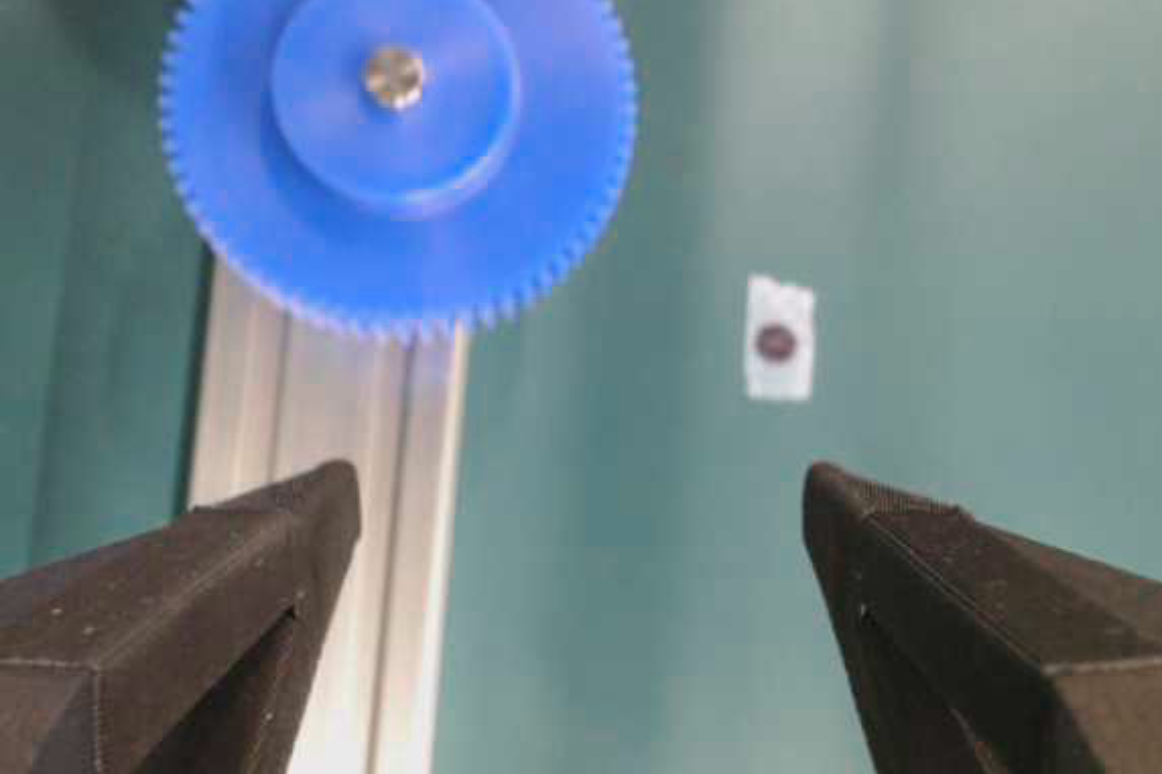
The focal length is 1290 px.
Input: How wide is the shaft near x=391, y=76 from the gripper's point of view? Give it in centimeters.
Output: About 1.2 centimeters across.
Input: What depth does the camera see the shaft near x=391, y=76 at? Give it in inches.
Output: Maybe 10.0 inches.
